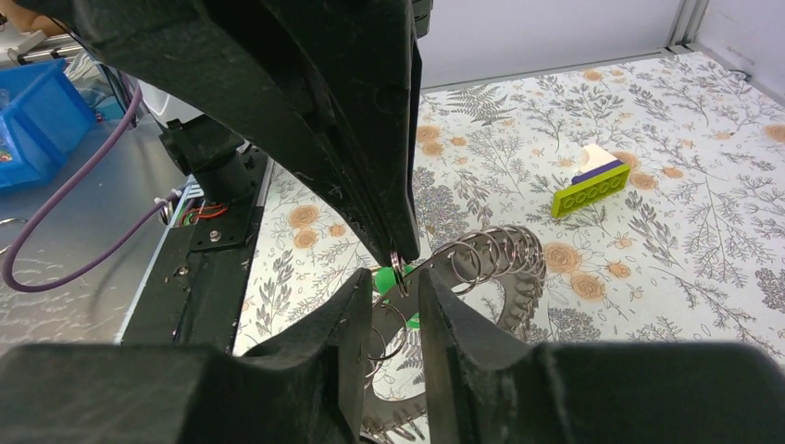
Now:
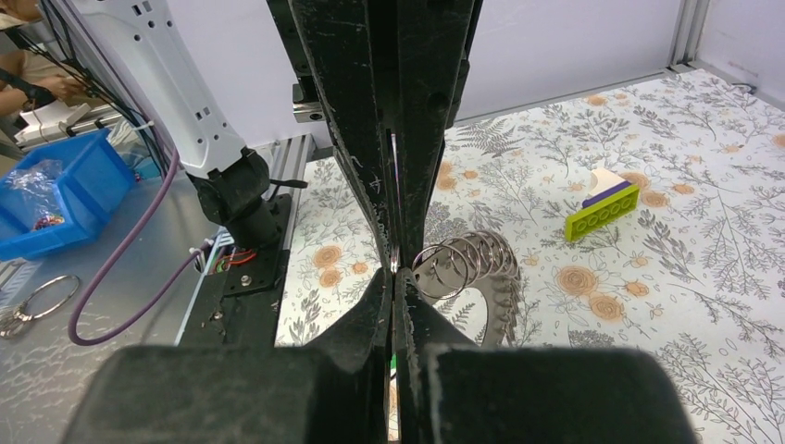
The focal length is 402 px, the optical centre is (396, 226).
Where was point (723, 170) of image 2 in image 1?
[712, 157]
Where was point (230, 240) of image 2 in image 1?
[200, 193]
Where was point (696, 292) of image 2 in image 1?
[676, 277]
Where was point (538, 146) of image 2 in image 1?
[530, 117]
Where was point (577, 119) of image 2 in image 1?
[571, 93]
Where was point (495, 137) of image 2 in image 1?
[486, 104]
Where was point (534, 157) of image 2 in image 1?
[525, 129]
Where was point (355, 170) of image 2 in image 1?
moved
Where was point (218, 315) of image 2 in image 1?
[184, 271]
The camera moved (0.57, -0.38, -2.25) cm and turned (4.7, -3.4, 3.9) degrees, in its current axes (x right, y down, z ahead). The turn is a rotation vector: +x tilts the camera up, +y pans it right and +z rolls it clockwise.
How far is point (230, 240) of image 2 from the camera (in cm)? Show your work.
In image 1: (200, 193)
Lens distortion: small
Corrected for the turn = (200, 193) rotated by (-4.7, 3.4, -3.9) degrees = (228, 239)
Shift in x = 228 − 230 = -2 px, too small to triangulate
Estimated depth ≈ 60.4 cm
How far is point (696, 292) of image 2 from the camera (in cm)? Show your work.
In image 1: (676, 277)
Lens distortion: small
Corrected for the turn = (676, 277) rotated by (-4.7, 3.4, -3.9) degrees = (721, 293)
Shift in x = 721 − 696 = 25 px
Pixels from centre = 721 − 396 = 325 px
Depth = (focal length × move right − pixels from centre × move ahead) ÷ shift = (402 × 0.57 − 325 × (-2.25)) ÷ 25 = (229.14 − (-731.25)) ÷ 25 = 960.39 ÷ 25 = 38.4 cm
